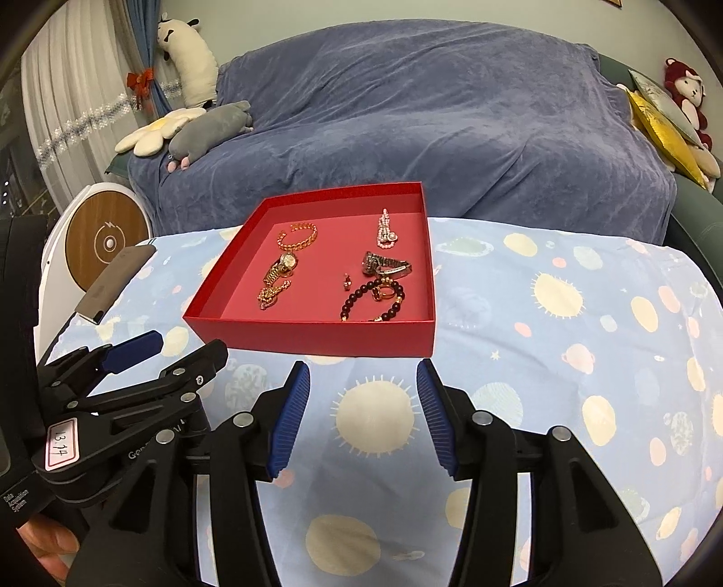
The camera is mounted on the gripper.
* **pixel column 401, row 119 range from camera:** 0.79 m
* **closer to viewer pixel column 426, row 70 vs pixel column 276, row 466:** Pixel column 276, row 466
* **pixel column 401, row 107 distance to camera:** 0.88 m
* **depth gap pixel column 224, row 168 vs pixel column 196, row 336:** 0.55 m
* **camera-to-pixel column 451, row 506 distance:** 0.14 m
